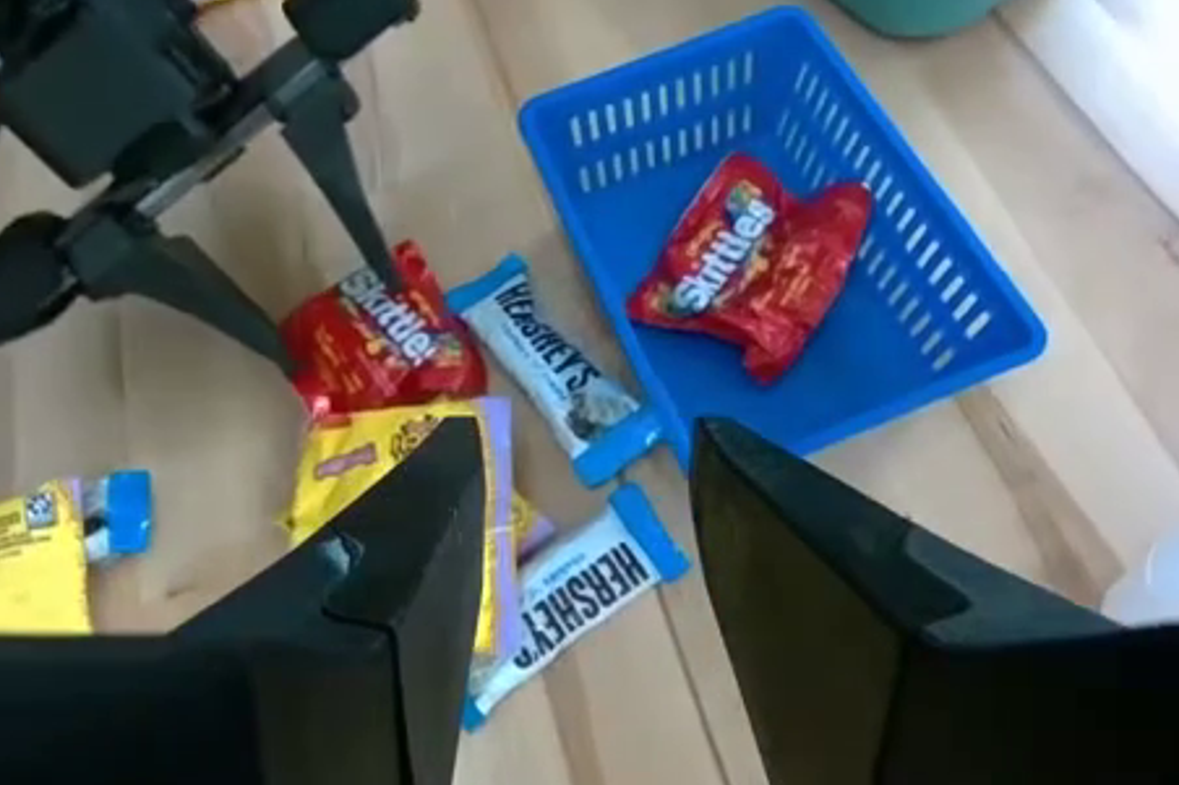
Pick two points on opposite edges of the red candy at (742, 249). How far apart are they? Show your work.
Physical size ≈ 6.4 cm
Endpoints: (682, 219), (836, 296)
Size in pixels = √((836 - 682)² + (296 - 219)²) = 172 px
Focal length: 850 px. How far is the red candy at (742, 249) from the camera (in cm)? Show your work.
Depth = focal length · physical size / size in pixels = 850 · 6.4 / 172 = 31.6 cm
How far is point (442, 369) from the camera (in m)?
0.308
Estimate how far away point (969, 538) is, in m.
0.274
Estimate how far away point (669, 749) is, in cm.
25.9
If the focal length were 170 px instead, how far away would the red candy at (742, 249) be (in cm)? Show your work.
Depth = focal length · physical size / size in pixels = 170 · 6.4 / 172 = 6.3 cm
